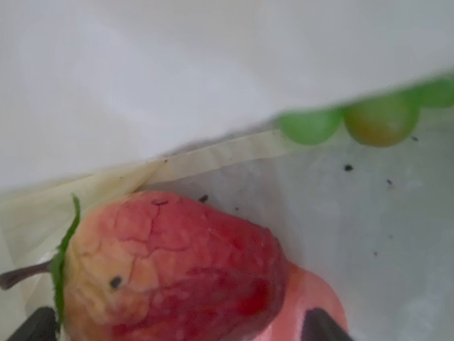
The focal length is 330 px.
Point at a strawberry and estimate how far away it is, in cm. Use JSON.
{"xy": [172, 281], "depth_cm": 8.5}
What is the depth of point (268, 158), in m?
0.111
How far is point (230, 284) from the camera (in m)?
0.090
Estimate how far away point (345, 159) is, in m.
0.106
